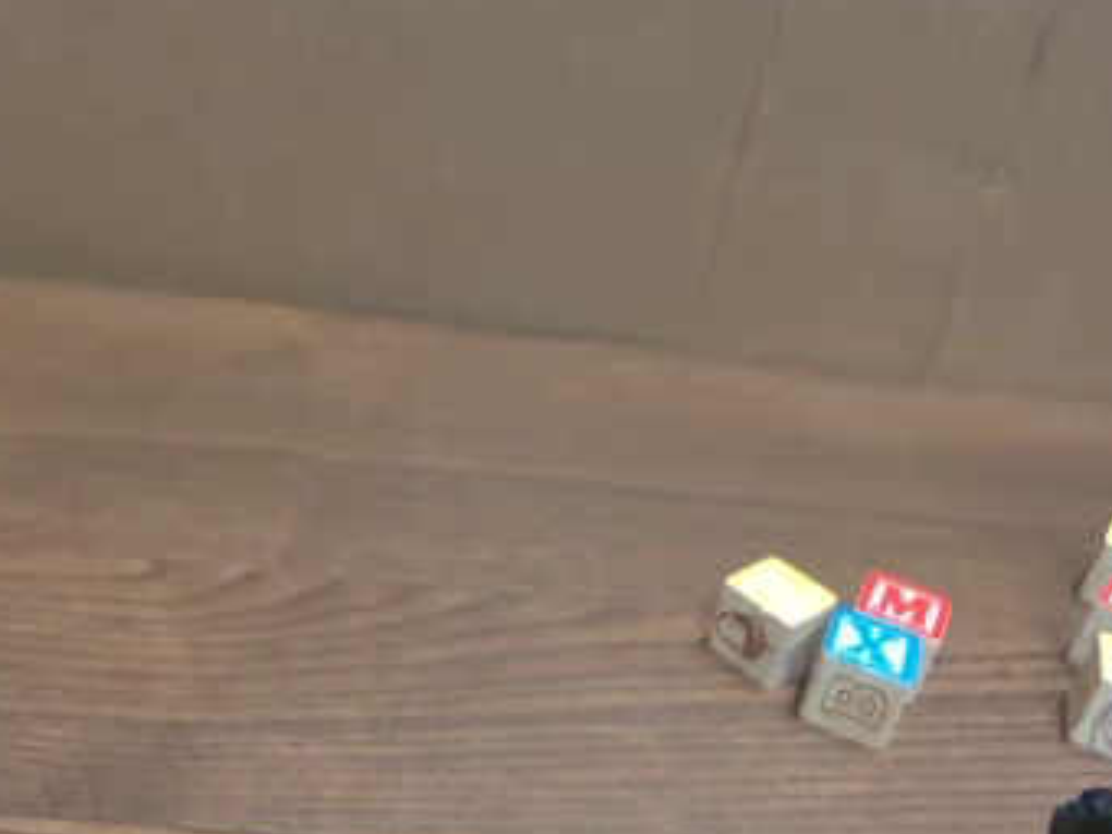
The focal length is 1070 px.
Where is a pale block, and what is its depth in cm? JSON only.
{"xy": [776, 600], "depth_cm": 36.8}
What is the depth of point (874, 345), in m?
0.64
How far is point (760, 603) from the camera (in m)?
0.37
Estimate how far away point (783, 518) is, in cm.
47.7
